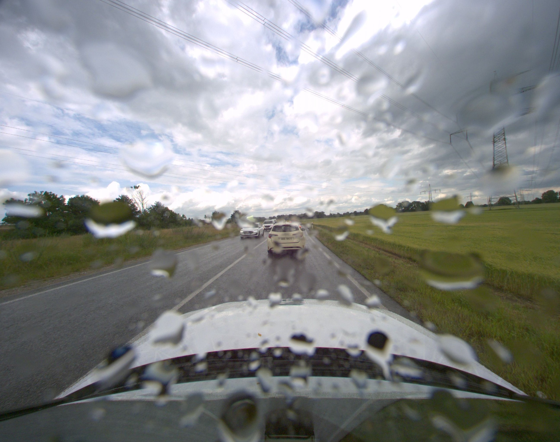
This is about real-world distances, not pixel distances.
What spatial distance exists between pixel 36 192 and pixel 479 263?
275ft

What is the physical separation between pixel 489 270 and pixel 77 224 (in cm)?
7188

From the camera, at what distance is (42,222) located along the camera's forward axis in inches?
1963

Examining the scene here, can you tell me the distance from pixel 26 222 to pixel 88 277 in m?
69.7

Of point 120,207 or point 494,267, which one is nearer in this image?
point 494,267

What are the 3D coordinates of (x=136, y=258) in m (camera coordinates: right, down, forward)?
(-6.97, 1.82, 9.89)

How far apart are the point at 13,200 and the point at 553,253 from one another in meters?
84.3

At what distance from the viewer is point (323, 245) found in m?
11.9

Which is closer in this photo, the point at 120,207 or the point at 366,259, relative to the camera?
the point at 366,259

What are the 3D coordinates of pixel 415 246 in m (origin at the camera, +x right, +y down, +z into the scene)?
(6.70, 1.35, 10.65)

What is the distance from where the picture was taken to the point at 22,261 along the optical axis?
337 inches

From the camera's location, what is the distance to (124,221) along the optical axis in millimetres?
70479

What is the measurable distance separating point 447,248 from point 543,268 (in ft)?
14.6

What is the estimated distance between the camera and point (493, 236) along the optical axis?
1482 centimetres

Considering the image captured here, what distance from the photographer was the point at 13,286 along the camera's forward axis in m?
5.59

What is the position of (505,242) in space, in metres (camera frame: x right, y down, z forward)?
(12.01, 1.23, 11.38)

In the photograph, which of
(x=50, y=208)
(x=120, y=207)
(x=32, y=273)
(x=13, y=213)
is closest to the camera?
(x=32, y=273)

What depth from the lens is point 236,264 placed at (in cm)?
738

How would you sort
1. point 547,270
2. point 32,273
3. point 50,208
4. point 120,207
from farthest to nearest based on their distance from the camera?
point 120,207, point 50,208, point 32,273, point 547,270

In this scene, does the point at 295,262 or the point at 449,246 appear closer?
the point at 295,262

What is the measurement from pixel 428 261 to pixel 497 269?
307 cm

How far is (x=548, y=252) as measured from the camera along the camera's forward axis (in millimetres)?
8629

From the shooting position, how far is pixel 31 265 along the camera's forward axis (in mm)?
8625
